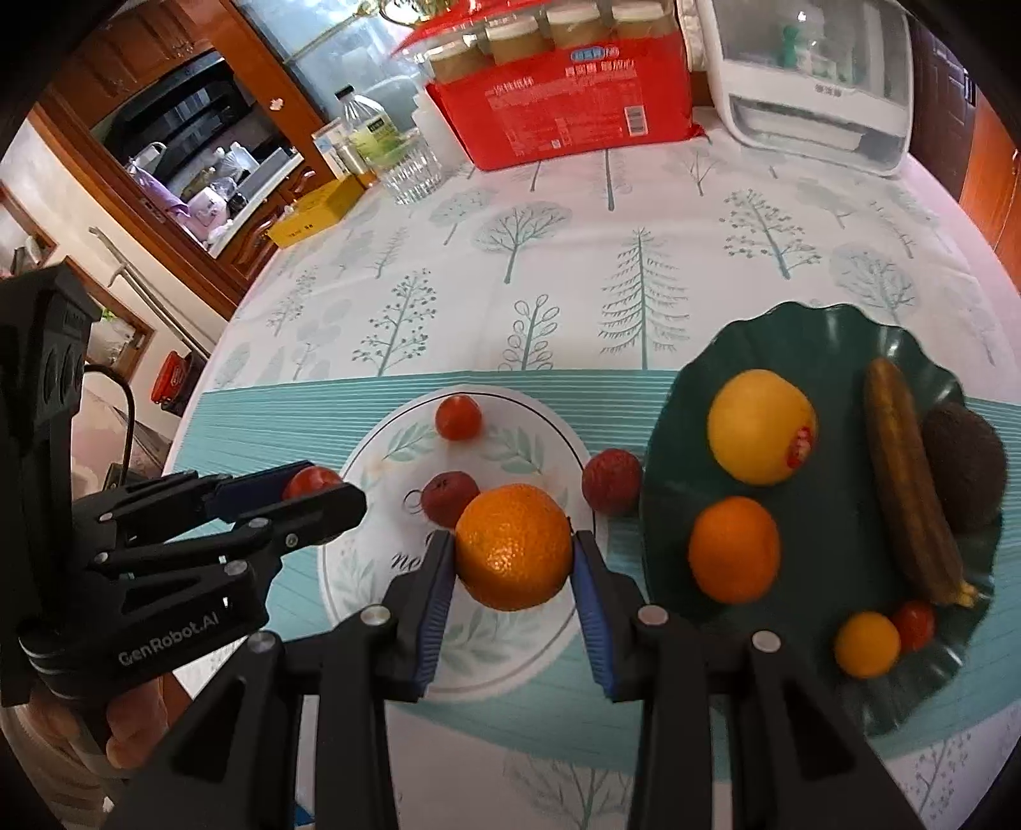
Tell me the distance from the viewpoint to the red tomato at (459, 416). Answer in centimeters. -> About 24.1 centimeters from the camera.
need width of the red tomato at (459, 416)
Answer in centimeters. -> Around 3.0 centimeters across.
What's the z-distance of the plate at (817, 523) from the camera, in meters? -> Around 0.151 meters.
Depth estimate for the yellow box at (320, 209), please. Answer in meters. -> Looks like 0.505 meters.
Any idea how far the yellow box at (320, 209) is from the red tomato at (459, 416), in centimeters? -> It comes to 53.2 centimeters.
